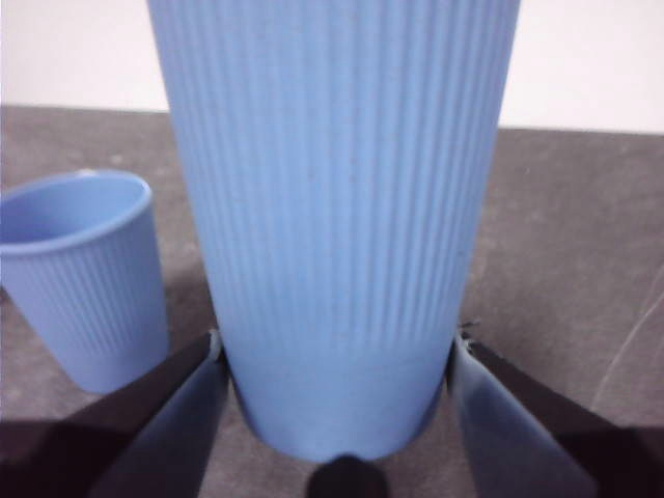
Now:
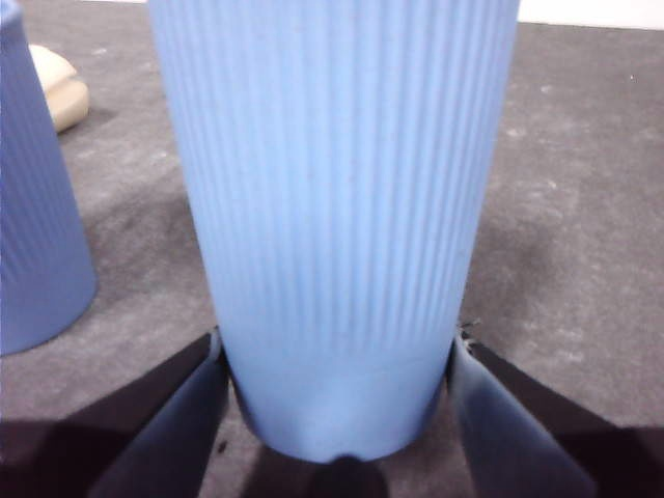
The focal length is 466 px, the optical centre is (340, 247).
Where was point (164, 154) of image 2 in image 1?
[192, 246]
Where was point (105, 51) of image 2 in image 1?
[121, 158]
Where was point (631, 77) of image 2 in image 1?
[529, 168]
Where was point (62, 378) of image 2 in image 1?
hidden
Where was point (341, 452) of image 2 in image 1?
moved
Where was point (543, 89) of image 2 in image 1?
hidden
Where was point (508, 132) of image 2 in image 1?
hidden
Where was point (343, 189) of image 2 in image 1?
moved
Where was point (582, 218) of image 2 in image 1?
[488, 277]
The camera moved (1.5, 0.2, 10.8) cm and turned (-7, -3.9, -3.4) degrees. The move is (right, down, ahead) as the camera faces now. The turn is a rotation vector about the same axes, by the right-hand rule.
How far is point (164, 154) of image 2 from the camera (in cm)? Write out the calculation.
Match in image 1: (192, 246)
Lens distortion: small
Corrected for the turn = (192, 246) rotated by (7, 3.9, 3.4) degrees = (227, 182)
Parallax in x = 227 - 164 = 63 px
Pixels from centre = 227 - 340 = -113 px
Depth = (focal length * move right - pixels from centre * move ahead) / parallax = (466 * 1.5 - (-113) * 10.8) / 63 = (699 - (-1220.4)) / 63 = 1919.4 / 63 = 30.5 cm
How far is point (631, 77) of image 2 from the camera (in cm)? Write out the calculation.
Match in image 1: (529, 168)
Lens distortion: small
Corrected for the turn = (529, 168) rotated by (7, 3.9, 3.4) degrees = (579, 118)
Parallax in x = 579 - 631 = -52 px
Pixels from centre = 579 - 340 = 239 px
Depth = (focal length * move right - pixels from centre * move ahead) / parallax = (466 * 1.5 - 239 * 10.8) / (-52) = (699 - 2581.2) / (-52) = -1882.2 / (-52) = 36.2 cm
